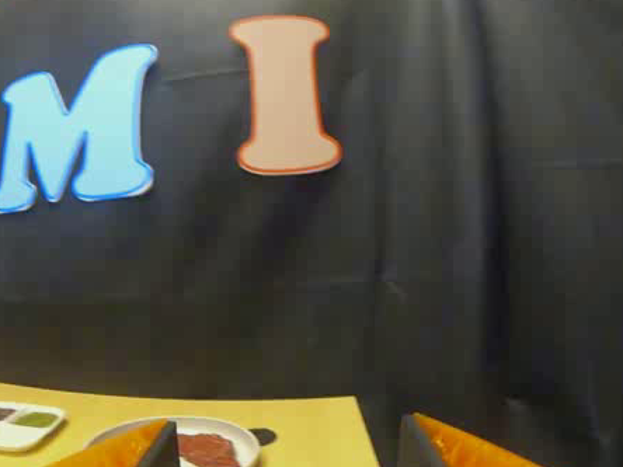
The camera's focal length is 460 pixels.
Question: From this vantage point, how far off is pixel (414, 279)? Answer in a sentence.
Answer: Seen from the camera, pixel (414, 279) lies at a depth of 56.2 cm.

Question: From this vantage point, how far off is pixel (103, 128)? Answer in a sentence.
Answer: Seen from the camera, pixel (103, 128) lies at a depth of 60.4 cm.

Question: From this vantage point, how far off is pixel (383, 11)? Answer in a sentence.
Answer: Seen from the camera, pixel (383, 11) lies at a depth of 58.4 cm.

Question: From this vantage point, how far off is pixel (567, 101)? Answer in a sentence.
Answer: Seen from the camera, pixel (567, 101) lies at a depth of 51.7 cm.

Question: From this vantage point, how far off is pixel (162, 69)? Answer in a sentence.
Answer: Seen from the camera, pixel (162, 69) lies at a depth of 61.1 cm.

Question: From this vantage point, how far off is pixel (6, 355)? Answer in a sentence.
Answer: Seen from the camera, pixel (6, 355) lies at a depth of 60.6 cm.

